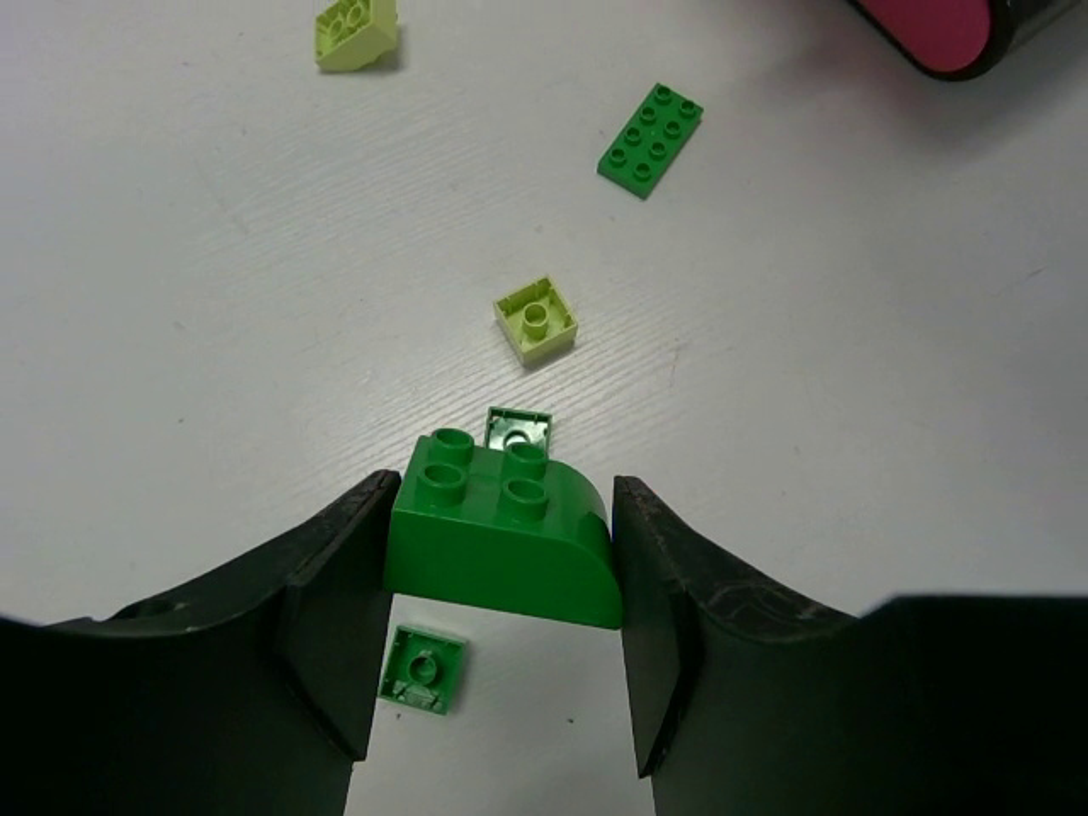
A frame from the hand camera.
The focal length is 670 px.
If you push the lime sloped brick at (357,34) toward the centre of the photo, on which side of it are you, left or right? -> Left
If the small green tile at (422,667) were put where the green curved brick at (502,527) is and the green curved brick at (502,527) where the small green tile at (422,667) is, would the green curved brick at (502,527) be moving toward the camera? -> No
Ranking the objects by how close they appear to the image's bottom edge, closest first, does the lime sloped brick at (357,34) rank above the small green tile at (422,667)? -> No
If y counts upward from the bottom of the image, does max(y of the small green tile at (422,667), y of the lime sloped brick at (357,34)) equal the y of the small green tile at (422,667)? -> No
